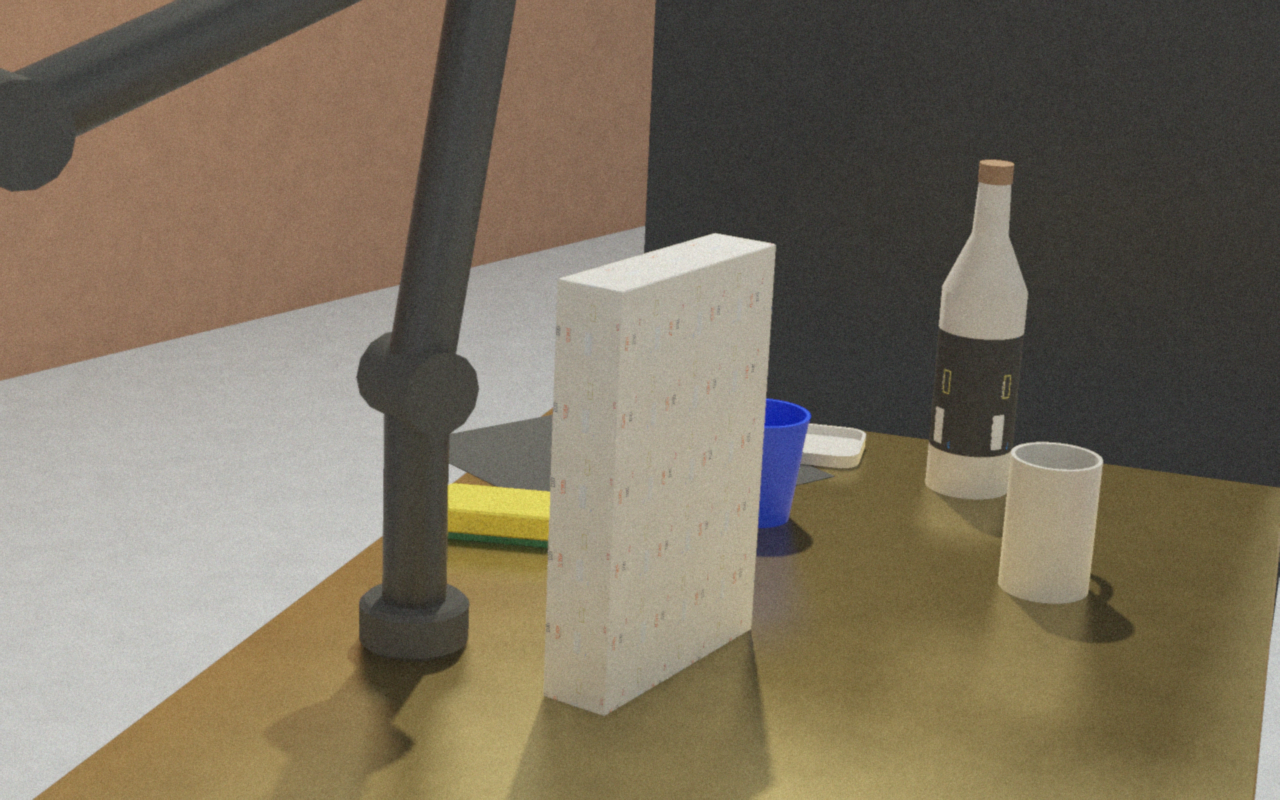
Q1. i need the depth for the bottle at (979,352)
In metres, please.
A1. 1.86 m

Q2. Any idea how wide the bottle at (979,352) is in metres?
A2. 0.08 m

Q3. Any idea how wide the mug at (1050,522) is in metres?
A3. 0.07 m

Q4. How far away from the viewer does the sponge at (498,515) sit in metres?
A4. 1.73 m

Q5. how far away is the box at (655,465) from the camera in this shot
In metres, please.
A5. 1.42 m

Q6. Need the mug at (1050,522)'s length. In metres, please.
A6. 0.13 m

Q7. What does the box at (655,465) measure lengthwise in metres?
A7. 0.31 m

